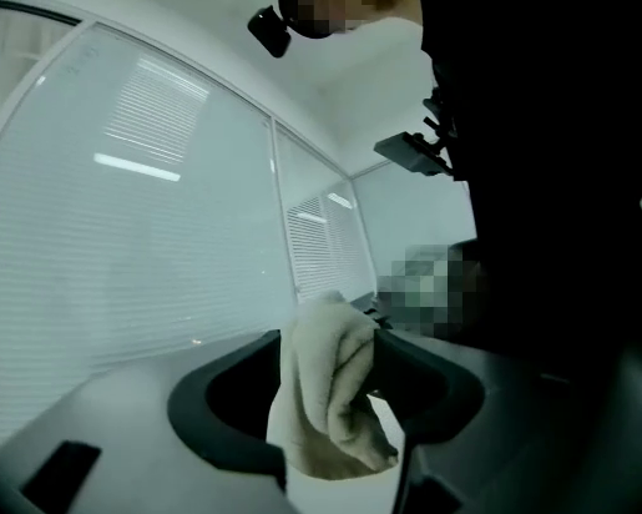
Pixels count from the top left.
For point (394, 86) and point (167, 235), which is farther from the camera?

point (394, 86)

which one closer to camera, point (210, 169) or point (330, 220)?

point (210, 169)

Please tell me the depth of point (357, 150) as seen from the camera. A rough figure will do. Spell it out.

one thousand six hundred twenty-nine millimetres

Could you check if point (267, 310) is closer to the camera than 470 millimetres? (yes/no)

no

